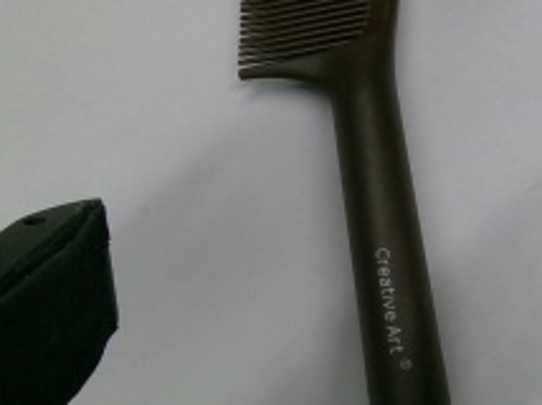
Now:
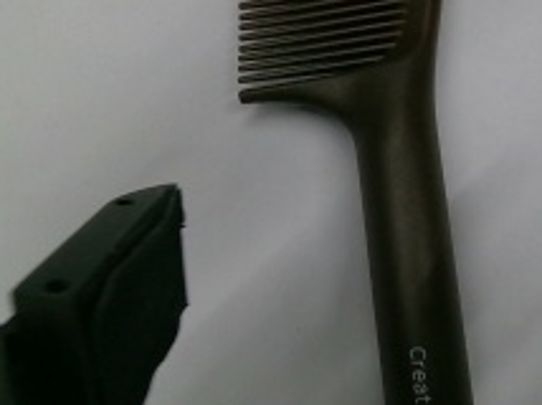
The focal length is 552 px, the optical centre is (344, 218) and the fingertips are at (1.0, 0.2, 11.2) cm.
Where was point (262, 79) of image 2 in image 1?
[256, 59]
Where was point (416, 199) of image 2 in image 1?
[383, 161]
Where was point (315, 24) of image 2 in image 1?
[299, 13]
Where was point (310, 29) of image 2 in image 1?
[294, 12]
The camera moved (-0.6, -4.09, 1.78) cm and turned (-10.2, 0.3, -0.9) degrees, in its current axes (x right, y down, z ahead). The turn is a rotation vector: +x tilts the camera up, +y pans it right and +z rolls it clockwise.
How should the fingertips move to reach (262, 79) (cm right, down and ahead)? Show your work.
Same point in image 1: (256, 59)
Lens distortion: small
With the camera's turn undone = (256, 59) rotated by (10.2, -0.3, 0.9) degrees = (250, -56)
Shift in y = -56 - 79 = -135 px
Pixels from centre = -56 - 218 = -274 px
Depth = (focal length × move down - pixels from centre × move ahead) / shift = (552 × (-4.09) - (-274) × 1.78) / (-135) = (-2257.68 - (-487.72)) / (-135) = -1769.96 / (-135) = 13.1 cm
Right of the camera = (x - centre x) × depth / focal length = (262 - 344) × 13.1 / 552 = -1.9 cm
Down from the camera = (y - centre y) × depth / focal length = (79 - 218) × 13.1 / 552 = -3.3 cm
From the fingertips = (right, down, depth) - fingertips = (-1.9, -3.3, 13.1) - (1.0, 0.2, 11.2) = (-2.9, -3.5, 1.9) cm
If I closed now, would that point be between the fingertips? no
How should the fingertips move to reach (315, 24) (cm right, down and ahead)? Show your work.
Same point in image 1: (299, 13)
Lens distortion: small
With the camera's turn undone = (299, 13) rotated by (10.2, -0.3, 0.9) degrees = (296, -109)
Shift in y = -109 - 24 = -133 px
Pixels from centre = -109 - 218 = -327 px
Depth = (focal length × move down - pixels from centre × move ahead) / shift = (552 × (-4.09) - (-327) × 1.78) / (-133) = (-2257.68 - (-582.06)) / (-133) = -1675.62 / (-133) = 12.6 cm
Right of the camera = (x - centre x) × depth / focal length = (315 - 344) × 12.6 / 552 = -0.7 cm
Down from the camera = (y - centre y) × depth / focal length = (24 - 218) × 12.6 / 552 = -4.4 cm
From the fingertips = (right, down, depth) - fingertips = (-0.7, -4.4, 12.6) - (1.0, 0.2, 11.2) = (-1.7, -4.6, 1.4) cm
If I closed now, would that point be between the fingertips? no
